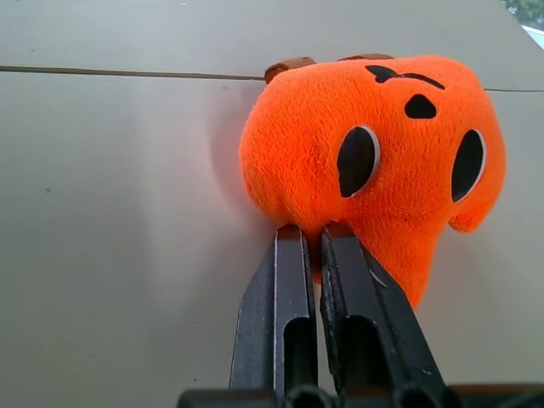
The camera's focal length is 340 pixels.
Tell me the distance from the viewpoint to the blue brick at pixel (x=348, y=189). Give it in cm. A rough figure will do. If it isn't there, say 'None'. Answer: None
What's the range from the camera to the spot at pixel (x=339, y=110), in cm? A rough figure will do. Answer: 10 cm
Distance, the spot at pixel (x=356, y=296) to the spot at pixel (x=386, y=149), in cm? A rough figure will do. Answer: 5 cm
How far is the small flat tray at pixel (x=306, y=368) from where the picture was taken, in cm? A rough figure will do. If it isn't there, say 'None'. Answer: None
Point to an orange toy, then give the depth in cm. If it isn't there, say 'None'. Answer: (x=382, y=161), 10 cm
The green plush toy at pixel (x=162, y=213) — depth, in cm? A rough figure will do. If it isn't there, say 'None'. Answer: None
